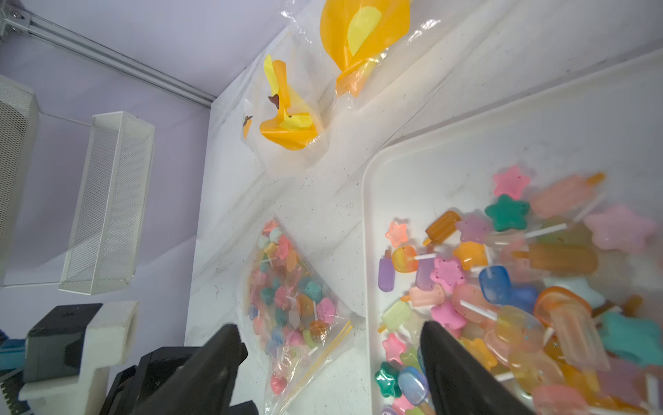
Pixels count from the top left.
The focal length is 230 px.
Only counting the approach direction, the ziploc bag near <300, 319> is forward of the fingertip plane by 12.7 cm.
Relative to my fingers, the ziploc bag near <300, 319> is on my left.
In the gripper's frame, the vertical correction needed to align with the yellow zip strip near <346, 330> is 13.4 cm down.
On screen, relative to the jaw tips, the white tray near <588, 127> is higher.
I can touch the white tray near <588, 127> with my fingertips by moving 15.5 cm right, 6.3 cm up and 8.1 cm forward.
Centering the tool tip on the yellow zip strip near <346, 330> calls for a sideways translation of 1.9 cm right.
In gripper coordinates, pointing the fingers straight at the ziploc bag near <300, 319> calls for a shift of 3.3 cm left and 15.1 cm down.
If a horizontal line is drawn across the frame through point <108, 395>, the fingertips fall above it.
